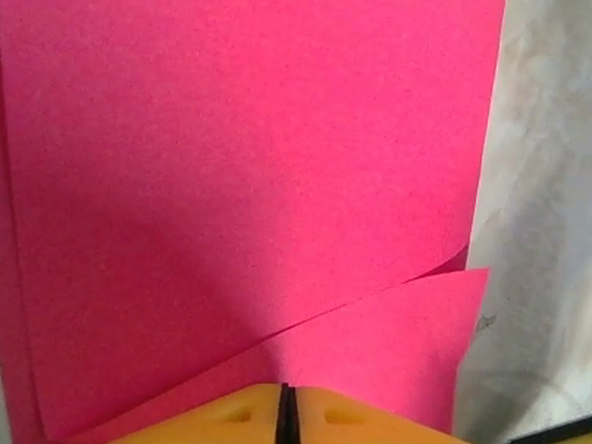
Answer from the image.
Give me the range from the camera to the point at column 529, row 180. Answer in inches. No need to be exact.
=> 6 inches
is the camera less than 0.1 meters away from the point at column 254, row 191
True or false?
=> true
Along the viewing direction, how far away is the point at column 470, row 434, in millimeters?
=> 166 millimeters
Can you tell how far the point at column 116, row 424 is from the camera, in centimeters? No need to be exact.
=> 7 centimeters
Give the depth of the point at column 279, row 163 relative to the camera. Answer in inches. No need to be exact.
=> 3 inches
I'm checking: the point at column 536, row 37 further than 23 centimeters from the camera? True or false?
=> false
